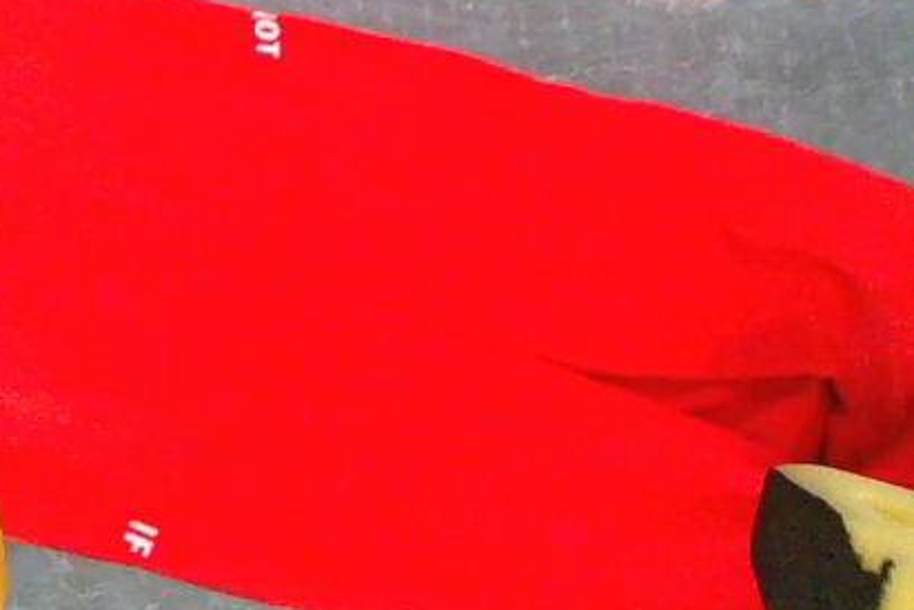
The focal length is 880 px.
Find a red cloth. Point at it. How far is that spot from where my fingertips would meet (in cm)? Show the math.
Where the fingertips would meet: at (375, 513), depth ≈ 9.4 cm
Red cloth: at (447, 344), depth ≈ 30.7 cm
Ahead = object depth − fingertip depth = 30.7 − 9.4 = 21.3 cm
Right of the fingertips ≈ 2.8 cm
Down from the fingertips ≈ 2.0 cm
Straight-line distance = √(ahead² + right² + down²) = √(21.3² + 2.8² + 2.0²) = 21.6 cm
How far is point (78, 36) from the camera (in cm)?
27.4
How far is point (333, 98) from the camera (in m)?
0.313
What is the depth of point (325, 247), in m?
0.303
